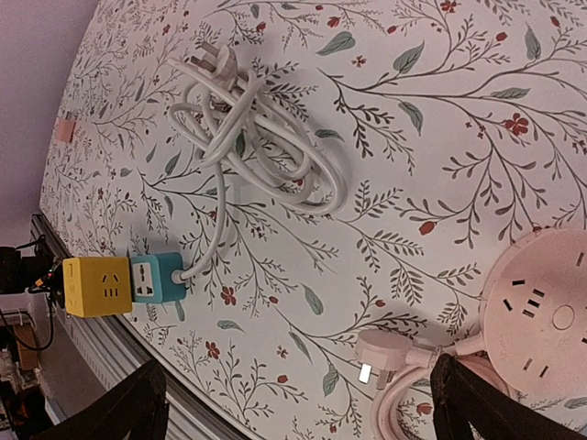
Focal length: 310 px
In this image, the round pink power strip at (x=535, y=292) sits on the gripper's right.
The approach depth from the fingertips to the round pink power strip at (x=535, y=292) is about 0.04m.
